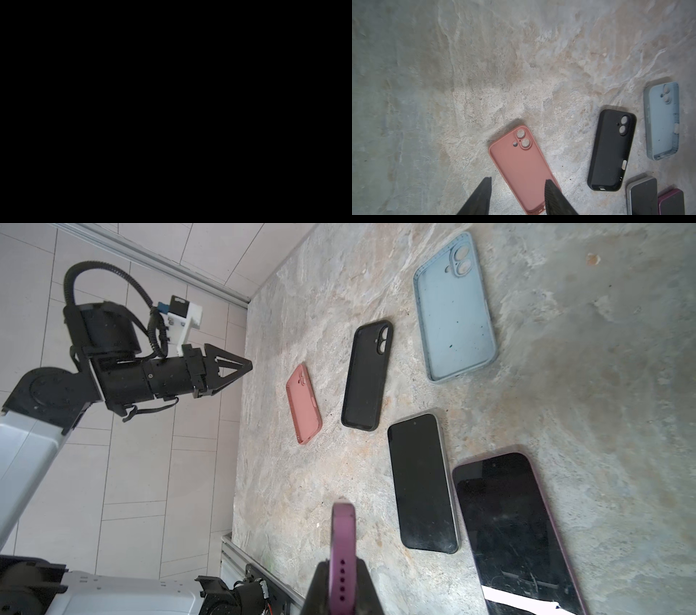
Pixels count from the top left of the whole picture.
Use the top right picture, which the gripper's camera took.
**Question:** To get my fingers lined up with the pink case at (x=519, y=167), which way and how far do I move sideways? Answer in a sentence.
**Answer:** The horizontal offset in the image from the tool tip to the pink case at (x=519, y=167) is 4 mm to the right.

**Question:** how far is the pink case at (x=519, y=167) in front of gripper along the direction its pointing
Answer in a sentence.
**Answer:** In the pointing direction, the distance still to close between the jaws and the pink case at (x=519, y=167) is 87 mm.

